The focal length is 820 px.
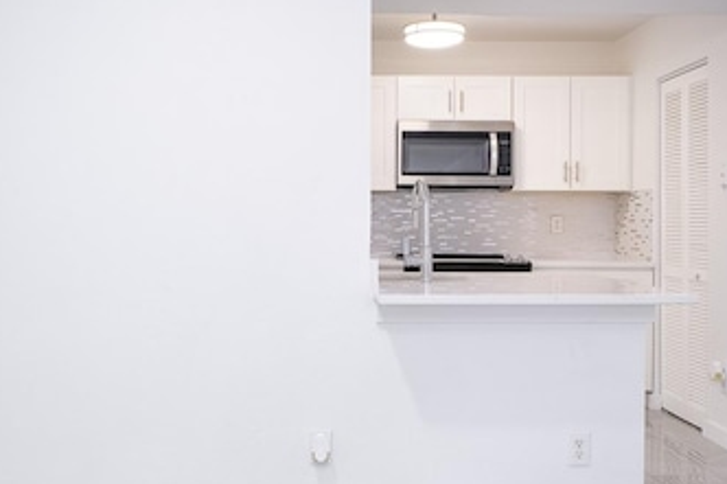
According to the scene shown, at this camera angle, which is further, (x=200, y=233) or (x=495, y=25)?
(x=495, y=25)

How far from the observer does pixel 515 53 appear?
226 inches

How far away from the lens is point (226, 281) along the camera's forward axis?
289 centimetres

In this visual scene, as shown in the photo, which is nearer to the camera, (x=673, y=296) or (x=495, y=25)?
(x=673, y=296)

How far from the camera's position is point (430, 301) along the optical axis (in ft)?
8.72

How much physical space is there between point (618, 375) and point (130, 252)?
1804 millimetres

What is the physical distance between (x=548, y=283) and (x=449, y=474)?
31.8 inches

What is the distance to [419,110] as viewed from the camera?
17.3 feet

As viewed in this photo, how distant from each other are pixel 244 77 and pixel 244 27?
0.59ft

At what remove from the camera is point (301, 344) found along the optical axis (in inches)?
115

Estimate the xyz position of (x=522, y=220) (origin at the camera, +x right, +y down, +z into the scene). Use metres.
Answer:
(1.10, -0.15, 5.78)

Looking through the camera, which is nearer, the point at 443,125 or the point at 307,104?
the point at 307,104

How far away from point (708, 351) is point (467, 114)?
1997 millimetres

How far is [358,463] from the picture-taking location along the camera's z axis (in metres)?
2.95

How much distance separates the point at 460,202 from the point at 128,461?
3.44m

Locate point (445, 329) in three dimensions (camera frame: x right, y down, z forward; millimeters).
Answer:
(290, 313, 2959)

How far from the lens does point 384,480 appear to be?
9.69 ft

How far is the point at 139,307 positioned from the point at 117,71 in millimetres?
841

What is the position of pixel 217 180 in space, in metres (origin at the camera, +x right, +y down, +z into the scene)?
(-0.52, -0.22, 2.87)

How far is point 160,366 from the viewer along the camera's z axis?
288cm

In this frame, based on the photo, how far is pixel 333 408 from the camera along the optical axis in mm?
2930
